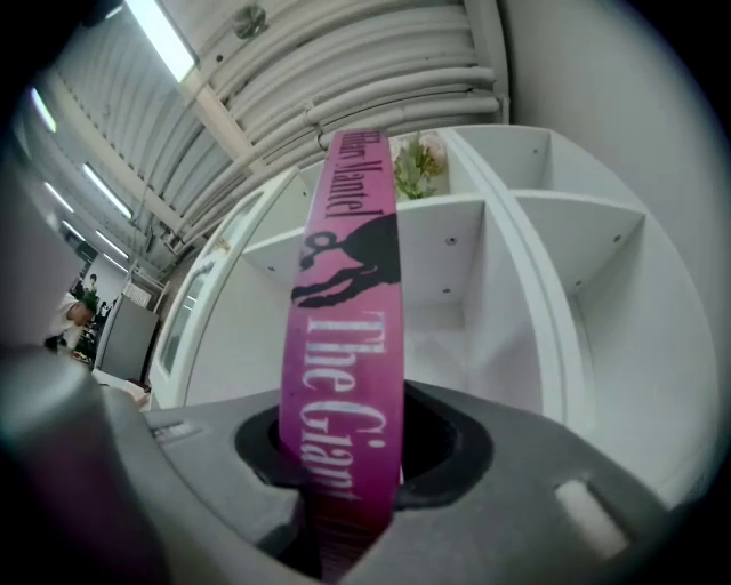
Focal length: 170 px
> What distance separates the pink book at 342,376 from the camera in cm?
5.5 centimeters.
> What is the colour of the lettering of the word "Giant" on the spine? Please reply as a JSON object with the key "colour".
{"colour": "white"}
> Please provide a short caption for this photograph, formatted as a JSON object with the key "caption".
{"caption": "A gripper holds a book by Hilary Mantel upright in front of a shelving unit"}
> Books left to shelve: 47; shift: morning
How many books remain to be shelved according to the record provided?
47 books
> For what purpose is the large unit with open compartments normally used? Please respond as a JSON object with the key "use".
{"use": "storing and displaying items"}
